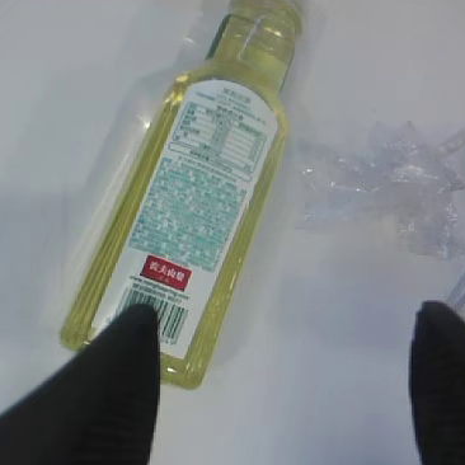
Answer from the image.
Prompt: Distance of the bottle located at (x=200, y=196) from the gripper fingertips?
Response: 14.3 cm

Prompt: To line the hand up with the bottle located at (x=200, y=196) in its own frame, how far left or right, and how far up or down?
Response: left 3.4 cm, down 2.2 cm

